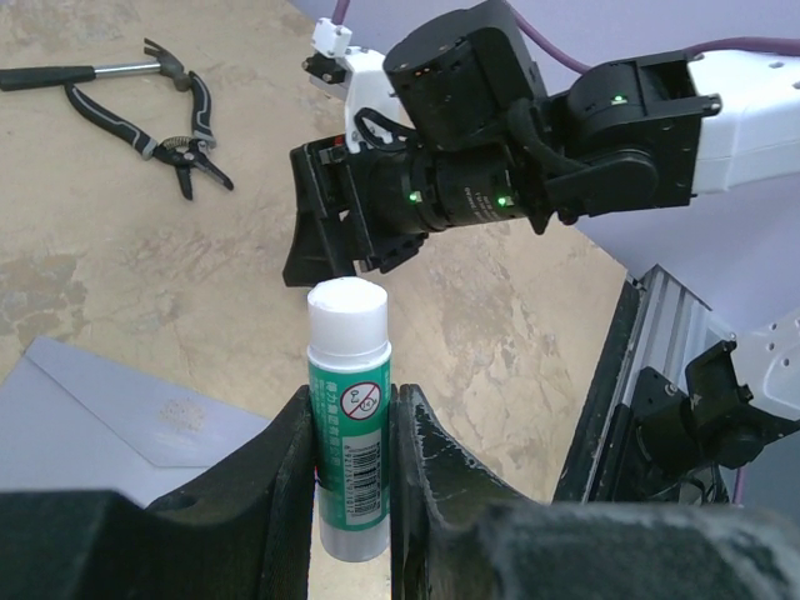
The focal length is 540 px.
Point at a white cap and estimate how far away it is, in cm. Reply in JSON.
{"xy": [346, 300], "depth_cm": 11.6}
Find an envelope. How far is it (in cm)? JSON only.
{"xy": [85, 425], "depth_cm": 35.0}
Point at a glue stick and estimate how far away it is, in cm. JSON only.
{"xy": [350, 349], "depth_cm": 11.6}
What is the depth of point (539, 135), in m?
0.28
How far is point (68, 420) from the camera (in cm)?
34.7
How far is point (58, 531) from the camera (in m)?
0.03
